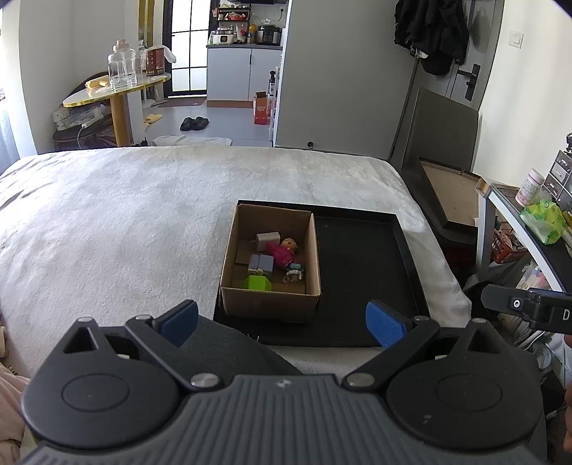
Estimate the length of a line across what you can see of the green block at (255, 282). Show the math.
Physical size ≈ 4.3 cm
Endpoints: (243, 282), (270, 283)
Size in pixels = √((270 - 243)² + (283 - 282)²) = 27 px
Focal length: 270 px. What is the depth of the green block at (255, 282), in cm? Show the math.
Depth = focal length · physical size / size in pixels = 270 · 4.3 / 27 = 43.0 cm
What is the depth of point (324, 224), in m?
0.61
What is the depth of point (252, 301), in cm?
37.3
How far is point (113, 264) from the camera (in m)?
0.46
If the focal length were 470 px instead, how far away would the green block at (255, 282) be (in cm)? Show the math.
Depth = focal length · physical size / size in pixels = 470 · 4.3 / 27 = 74.9 cm
